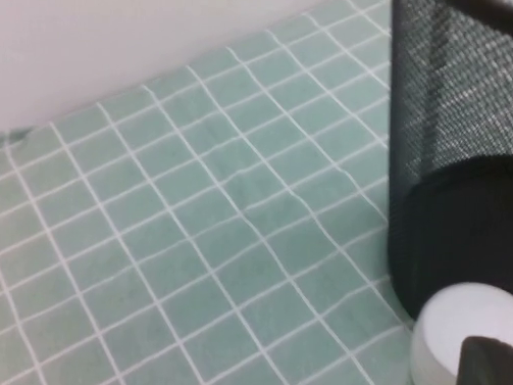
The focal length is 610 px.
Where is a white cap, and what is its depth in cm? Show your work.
Pixel: (462, 310)
Opposite edges: (413, 379), (509, 294)
Apparent size = sqrt((509 - 413)^2 + (379 - 294)^2) = 128 px
Real size: about 4.5 cm
Depth = focal length * real size / apparent size = 610 * 4.5 / 128 = 21.4 cm
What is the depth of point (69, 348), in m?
0.461
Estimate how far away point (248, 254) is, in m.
0.491
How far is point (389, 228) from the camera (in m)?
0.435
